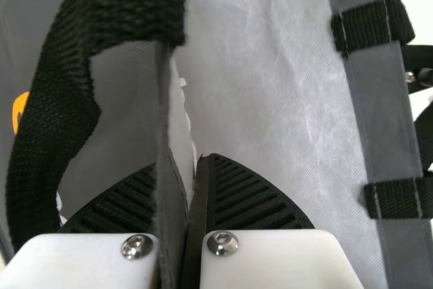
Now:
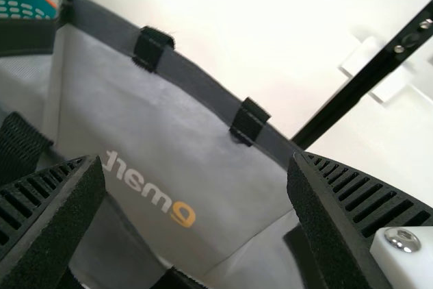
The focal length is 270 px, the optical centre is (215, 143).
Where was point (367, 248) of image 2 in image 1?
on the gripper
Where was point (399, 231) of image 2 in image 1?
on the gripper
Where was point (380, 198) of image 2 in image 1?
on the gripper
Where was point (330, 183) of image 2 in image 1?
on the gripper
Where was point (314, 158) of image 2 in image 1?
on the gripper
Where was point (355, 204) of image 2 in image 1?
on the gripper
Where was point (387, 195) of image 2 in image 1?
on the gripper
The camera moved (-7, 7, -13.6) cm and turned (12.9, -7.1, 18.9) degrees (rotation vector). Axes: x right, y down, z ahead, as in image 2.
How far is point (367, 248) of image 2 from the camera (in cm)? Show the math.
Same point in image 1: it moves with the camera, so can't triangulate
Estimated depth ≈ 6.5 cm
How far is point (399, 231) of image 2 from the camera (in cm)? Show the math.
Same point in image 1: it moves with the camera, so can't triangulate
Estimated depth ≈ 6.2 cm
